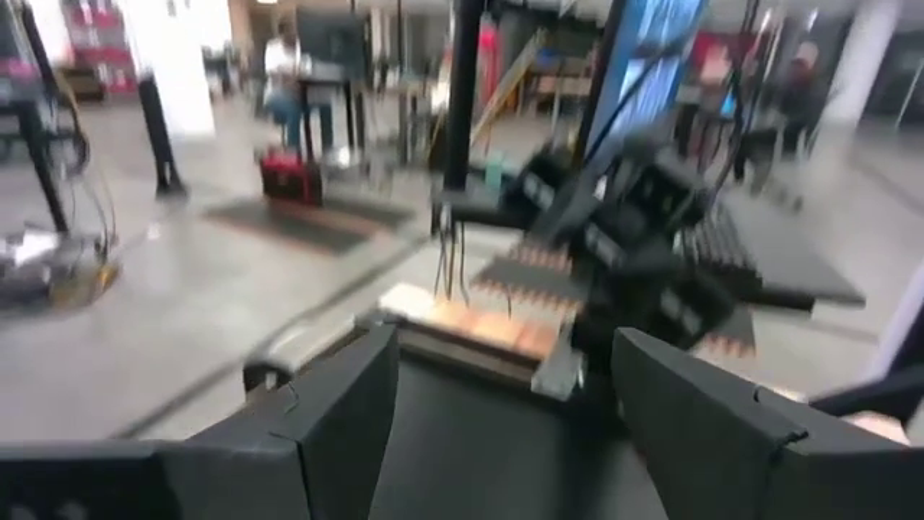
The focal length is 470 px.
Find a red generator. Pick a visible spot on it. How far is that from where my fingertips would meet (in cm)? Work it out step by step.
Where the fingertips would meet: pixel (509, 346), depth ≈ 11.0 cm
Red generator: pixel (293, 185), depth ≈ 356.9 cm
Forward = object depth − fingertip depth = 356.9 − 11.0 = 345.9 cm
Right of the fingertips ≈ -132.7 cm
Down from the fingertips ≈ -62.0 cm
Straight-line distance = √(forward² + right² + down²) = √(345.9² + (-132.7)² + (-62.0)²) = 375.6 cm
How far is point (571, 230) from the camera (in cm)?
35.9
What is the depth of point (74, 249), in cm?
269.7
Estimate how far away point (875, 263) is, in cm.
300.9
